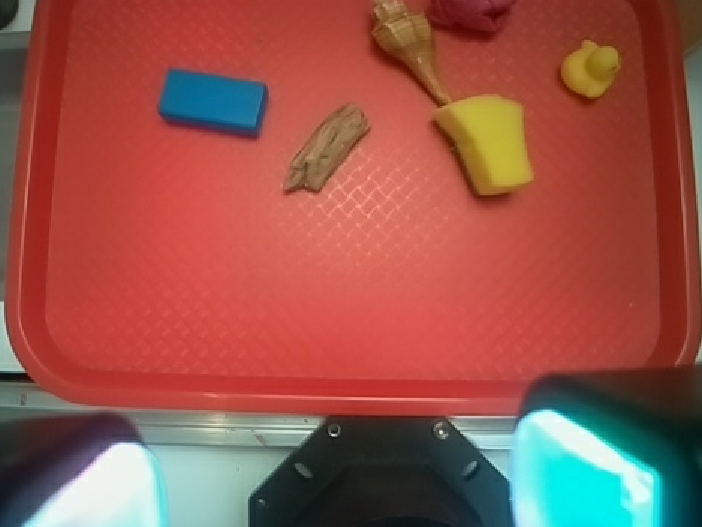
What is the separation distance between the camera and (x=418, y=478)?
0.243m

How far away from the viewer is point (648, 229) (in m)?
0.306

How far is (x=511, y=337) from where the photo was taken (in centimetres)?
29.5

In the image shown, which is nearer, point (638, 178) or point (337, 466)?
point (337, 466)

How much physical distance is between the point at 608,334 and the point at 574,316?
24 mm

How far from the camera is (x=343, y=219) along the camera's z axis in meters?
0.299

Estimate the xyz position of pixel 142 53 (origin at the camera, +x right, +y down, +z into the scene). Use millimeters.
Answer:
(-132, -134, 307)

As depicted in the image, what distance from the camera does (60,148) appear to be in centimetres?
29.8

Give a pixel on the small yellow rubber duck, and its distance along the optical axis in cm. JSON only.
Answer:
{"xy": [591, 66], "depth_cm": 29.6}

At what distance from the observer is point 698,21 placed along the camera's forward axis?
288 millimetres

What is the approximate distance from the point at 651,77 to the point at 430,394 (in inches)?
9.81

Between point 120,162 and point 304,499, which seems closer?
point 304,499

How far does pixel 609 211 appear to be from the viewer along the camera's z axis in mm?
306

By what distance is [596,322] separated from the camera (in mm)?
298

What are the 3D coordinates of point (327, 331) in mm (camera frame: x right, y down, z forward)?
(-14, 40, 291)

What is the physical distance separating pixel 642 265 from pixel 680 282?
2.3 centimetres

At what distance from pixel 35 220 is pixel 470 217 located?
0.263m
